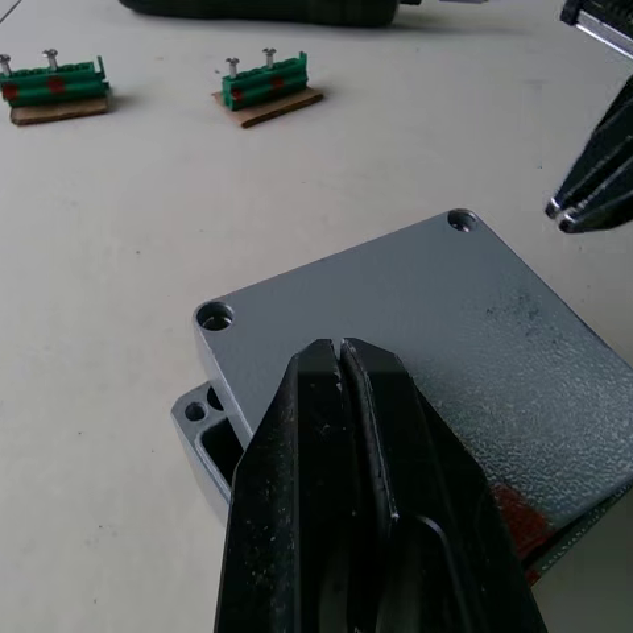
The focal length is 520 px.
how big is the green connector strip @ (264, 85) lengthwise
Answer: My estimate is 1.8 in.
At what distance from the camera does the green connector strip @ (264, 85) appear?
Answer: The camera is 9.9 in from the green connector strip @ (264, 85).
